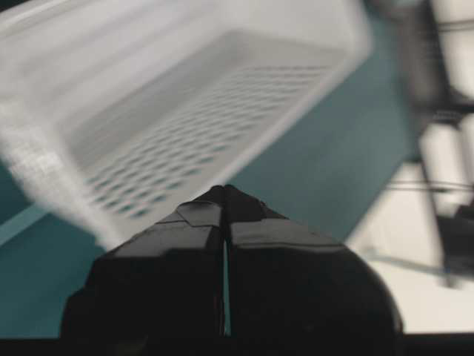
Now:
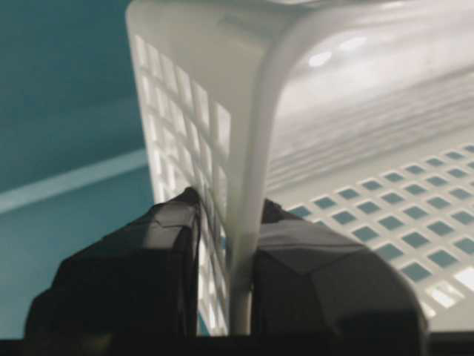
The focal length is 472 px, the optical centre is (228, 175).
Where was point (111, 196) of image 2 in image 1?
[50, 230]
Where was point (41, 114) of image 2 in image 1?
out of view
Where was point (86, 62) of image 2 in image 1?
out of view
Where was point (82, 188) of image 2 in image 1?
[21, 229]
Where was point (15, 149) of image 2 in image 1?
out of view
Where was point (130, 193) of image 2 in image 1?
[67, 222]
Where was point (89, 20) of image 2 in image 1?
out of view
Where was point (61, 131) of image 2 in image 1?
out of view
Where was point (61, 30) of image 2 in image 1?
out of view
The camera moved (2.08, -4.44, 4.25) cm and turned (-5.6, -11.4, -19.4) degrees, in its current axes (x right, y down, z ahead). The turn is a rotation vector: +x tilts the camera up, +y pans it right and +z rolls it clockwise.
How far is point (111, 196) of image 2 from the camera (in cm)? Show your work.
Match in image 1: (50, 230)
Lens distortion: small
Corrected for the turn = (50, 230) rotated by (5.6, 11.4, 19.4) degrees = (150, 139)
Shift in y = 139 - 196 = -57 px
Pixels from centre = 139 - 175 = -36 px
Depth = (focal length * move down - pixels from centre * move ahead) / shift = (472 * (-4.44) - (-36) * 4.25) / (-57) = (-2095.68 - (-153)) / (-57) = -1942.68 / (-57) = 34.1 cm
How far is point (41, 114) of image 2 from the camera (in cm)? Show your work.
Match in image 1: out of view, so can't triangulate
Estimated depth ≈ 29.7 cm
